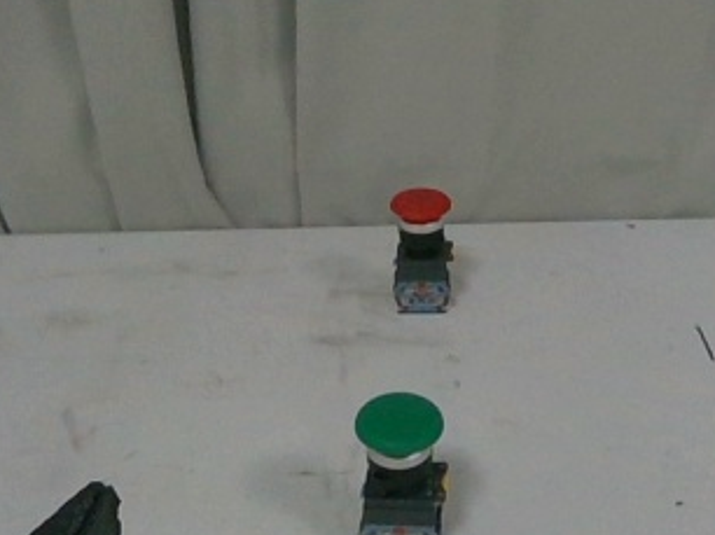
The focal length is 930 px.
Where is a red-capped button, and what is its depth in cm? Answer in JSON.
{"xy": [419, 206], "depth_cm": 57.6}
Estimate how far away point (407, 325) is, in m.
0.596
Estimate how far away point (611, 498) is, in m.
0.458
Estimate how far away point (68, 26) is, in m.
0.613
